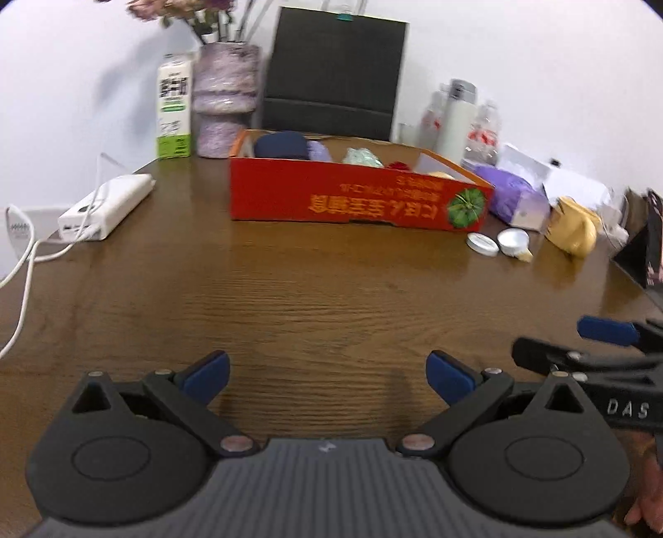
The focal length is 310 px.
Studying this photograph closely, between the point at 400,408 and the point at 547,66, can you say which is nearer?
the point at 400,408

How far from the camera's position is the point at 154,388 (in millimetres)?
78

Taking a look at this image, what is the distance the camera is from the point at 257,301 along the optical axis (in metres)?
0.217

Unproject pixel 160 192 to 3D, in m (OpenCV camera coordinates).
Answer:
(-0.236, -0.118, 0.376)

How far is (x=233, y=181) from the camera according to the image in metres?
0.291

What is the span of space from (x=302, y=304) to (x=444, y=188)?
0.228 m

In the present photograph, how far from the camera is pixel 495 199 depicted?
1.519 feet

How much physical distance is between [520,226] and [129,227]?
0.565m

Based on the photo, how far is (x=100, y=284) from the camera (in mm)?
203

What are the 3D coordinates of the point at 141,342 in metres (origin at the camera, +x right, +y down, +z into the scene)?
(-0.119, 0.041, 0.166)

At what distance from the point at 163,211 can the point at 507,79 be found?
0.820 meters

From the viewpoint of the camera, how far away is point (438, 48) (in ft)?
1.768

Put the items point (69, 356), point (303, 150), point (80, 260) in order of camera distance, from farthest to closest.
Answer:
point (303, 150), point (80, 260), point (69, 356)

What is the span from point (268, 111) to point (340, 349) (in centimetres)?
50.2

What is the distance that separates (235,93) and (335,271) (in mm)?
441

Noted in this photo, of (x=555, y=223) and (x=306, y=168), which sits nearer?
(x=306, y=168)

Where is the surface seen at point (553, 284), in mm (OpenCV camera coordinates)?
(271, 10, 302)

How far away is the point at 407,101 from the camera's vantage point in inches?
24.30

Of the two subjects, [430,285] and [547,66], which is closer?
[430,285]

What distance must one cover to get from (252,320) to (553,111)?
37.34 inches

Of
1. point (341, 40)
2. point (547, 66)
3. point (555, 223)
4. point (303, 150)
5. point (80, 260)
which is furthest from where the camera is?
point (547, 66)

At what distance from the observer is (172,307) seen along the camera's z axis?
0.197m

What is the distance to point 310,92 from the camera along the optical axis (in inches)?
19.95
